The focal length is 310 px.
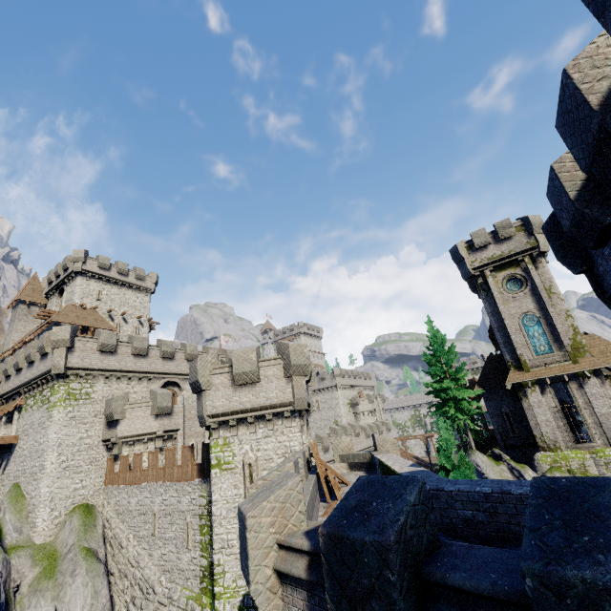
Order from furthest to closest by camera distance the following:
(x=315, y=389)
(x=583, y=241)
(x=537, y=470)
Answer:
1. (x=315, y=389)
2. (x=537, y=470)
3. (x=583, y=241)

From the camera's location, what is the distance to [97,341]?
1087 inches

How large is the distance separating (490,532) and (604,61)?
9.06 metres

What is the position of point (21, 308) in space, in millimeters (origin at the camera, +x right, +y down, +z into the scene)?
(-41313, 486, 44438)

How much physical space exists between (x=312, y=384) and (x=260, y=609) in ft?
53.9

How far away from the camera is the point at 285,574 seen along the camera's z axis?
18.3ft

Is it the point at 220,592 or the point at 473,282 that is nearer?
the point at 220,592

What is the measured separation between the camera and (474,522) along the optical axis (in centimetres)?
718

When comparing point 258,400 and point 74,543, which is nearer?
point 258,400

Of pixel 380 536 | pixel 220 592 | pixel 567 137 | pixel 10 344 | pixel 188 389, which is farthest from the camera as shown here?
pixel 10 344

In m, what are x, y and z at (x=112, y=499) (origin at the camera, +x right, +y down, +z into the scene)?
(-15.08, 15.15, 23.83)

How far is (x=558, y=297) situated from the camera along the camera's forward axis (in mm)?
26859

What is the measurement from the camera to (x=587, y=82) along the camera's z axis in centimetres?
455

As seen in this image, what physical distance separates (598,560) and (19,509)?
3306 centimetres

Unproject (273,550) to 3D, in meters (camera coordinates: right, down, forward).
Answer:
(-0.62, 4.78, 5.97)

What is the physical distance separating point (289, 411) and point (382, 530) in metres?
12.7

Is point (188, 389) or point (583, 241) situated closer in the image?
point (583, 241)

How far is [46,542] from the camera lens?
833 inches

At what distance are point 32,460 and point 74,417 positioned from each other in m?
4.14

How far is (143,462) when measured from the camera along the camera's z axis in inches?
977

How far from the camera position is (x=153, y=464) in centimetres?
2198

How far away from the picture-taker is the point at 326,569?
4555 mm

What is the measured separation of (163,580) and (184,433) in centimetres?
1062
